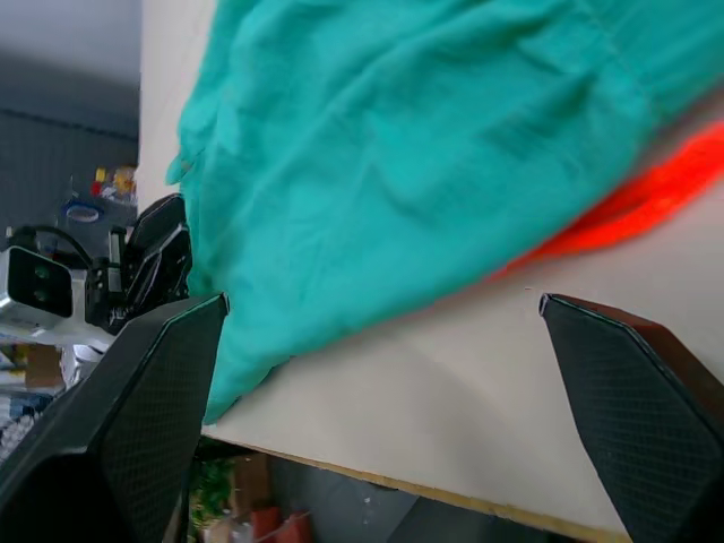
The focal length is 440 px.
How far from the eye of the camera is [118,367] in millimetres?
63

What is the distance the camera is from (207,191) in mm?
256

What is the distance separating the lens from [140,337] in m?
0.07

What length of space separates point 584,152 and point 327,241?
104mm

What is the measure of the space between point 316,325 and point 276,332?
3.0 centimetres

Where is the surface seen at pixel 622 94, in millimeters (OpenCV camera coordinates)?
(55, -37, 92)

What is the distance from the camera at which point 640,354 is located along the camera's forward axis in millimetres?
69

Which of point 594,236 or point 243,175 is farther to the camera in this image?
point 243,175

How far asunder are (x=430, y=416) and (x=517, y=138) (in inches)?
3.67

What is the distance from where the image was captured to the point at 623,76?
0.299ft

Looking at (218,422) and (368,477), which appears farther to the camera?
(218,422)

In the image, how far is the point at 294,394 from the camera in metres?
0.23

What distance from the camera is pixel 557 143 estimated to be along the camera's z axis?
0.10 meters

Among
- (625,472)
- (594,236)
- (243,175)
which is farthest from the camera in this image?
(243,175)

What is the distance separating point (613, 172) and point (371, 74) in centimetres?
9.0

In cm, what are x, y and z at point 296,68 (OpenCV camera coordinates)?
(-3.0, -9.3, 20.5)

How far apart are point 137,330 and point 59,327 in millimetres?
305

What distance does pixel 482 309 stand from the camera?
0.433ft

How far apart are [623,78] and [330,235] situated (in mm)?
113

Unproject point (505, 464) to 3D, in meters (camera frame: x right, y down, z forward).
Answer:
(0.040, 0.054, 0.122)

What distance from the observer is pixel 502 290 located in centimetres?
12.4

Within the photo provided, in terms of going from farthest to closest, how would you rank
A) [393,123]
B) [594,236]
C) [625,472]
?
1. [393,123]
2. [594,236]
3. [625,472]

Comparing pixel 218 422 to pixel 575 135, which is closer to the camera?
pixel 575 135
